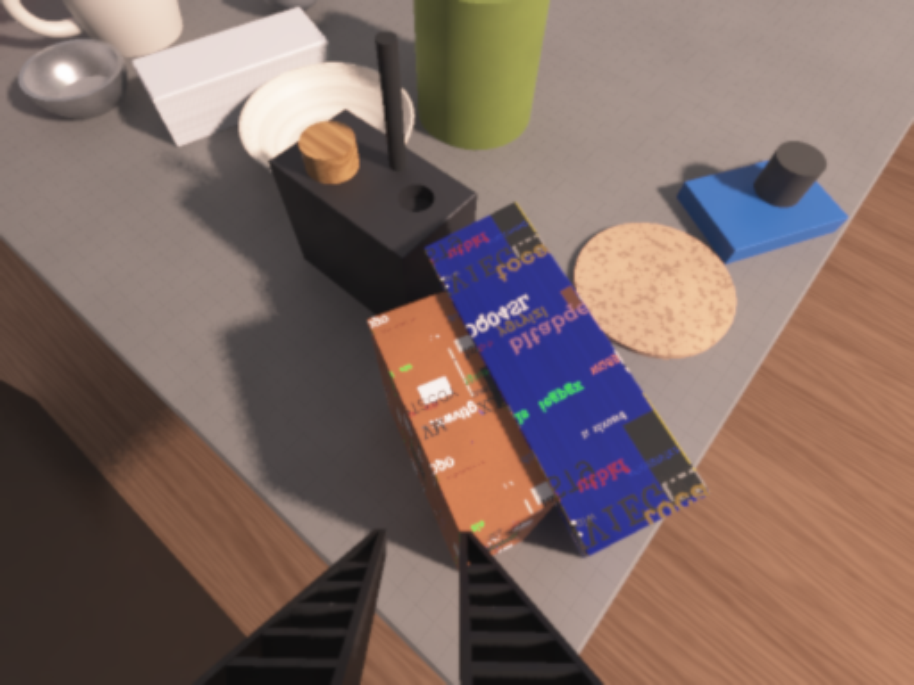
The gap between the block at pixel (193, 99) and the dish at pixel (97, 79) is 0.6 inches.
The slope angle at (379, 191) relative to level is 0°.
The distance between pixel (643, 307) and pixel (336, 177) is 6.8 inches.
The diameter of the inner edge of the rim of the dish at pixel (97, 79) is 2.2 inches.
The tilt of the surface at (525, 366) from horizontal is 14°.
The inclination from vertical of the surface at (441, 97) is 0°.
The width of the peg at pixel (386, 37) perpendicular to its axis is 0.3 inches.
